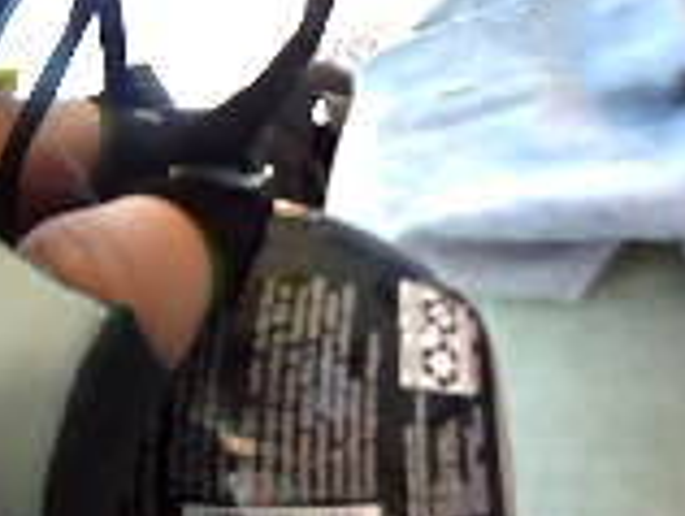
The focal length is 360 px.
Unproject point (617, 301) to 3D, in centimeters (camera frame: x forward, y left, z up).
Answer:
(11.6, -11.3, -1.9)

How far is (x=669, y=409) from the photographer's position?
87 mm

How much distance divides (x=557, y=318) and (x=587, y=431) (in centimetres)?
5.5

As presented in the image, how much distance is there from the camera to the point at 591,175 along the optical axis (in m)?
0.09

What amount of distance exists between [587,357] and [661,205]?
0.08 metres

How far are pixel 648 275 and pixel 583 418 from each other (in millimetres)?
71

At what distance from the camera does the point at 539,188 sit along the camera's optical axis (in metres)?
0.11

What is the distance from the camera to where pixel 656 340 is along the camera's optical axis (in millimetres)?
99

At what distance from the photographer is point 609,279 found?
0.12 m

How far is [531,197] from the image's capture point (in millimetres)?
110

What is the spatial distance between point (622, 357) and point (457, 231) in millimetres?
90

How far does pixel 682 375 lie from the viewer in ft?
0.28

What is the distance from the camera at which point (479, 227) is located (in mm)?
129

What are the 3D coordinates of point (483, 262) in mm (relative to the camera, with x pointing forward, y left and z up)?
(145, -60, -2)

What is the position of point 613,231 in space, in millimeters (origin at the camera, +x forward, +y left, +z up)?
(87, -82, 9)

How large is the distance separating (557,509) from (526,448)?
0.04 metres

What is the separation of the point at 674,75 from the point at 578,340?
0.386 feet

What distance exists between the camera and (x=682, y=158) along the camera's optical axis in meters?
0.07
